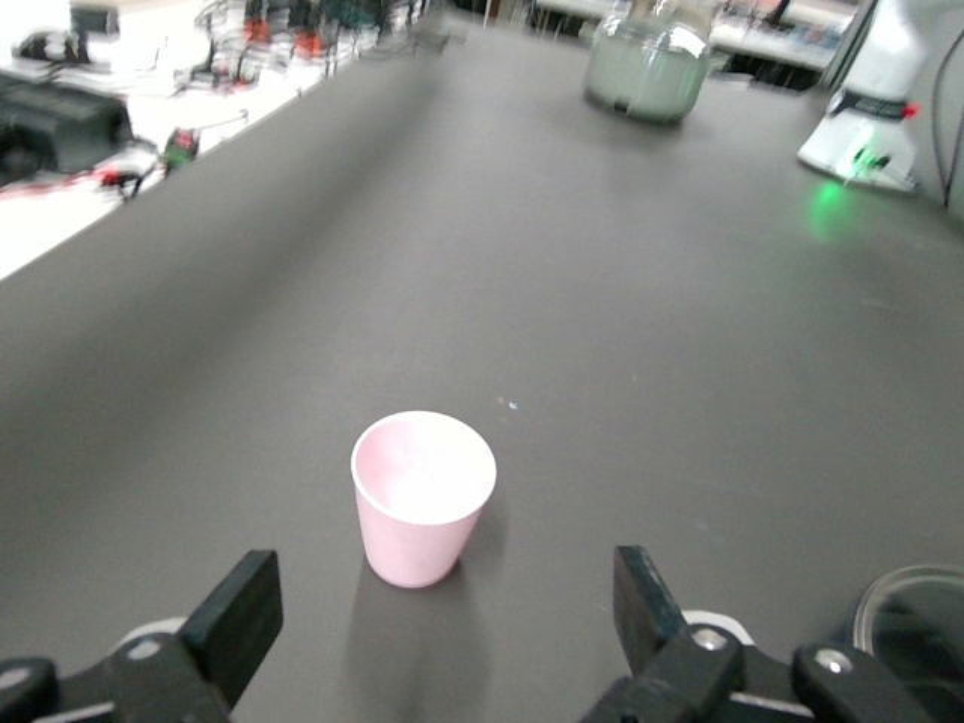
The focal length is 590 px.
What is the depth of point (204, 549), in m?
0.34
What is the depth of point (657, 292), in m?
0.66
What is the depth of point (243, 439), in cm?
40.5
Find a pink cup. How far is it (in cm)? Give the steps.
Location: (424, 467)
Endpoints: (372, 566), (450, 418)
Apparent size = √((450 − 372)² + (566 − 418)²) = 167 px
Actual size ≈ 9.4 cm
Depth = focal length × actual size ÷ apparent size = 590 × 9.4 ÷ 167 = 33.2 cm
